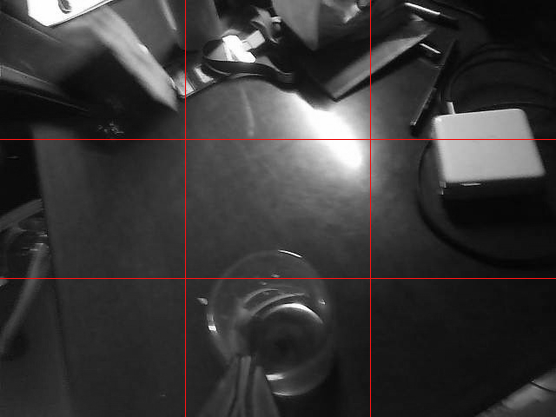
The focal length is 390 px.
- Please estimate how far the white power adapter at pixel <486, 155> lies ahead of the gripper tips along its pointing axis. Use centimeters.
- about 25.5 cm
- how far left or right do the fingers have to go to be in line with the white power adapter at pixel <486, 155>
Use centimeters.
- right by 17.9 cm
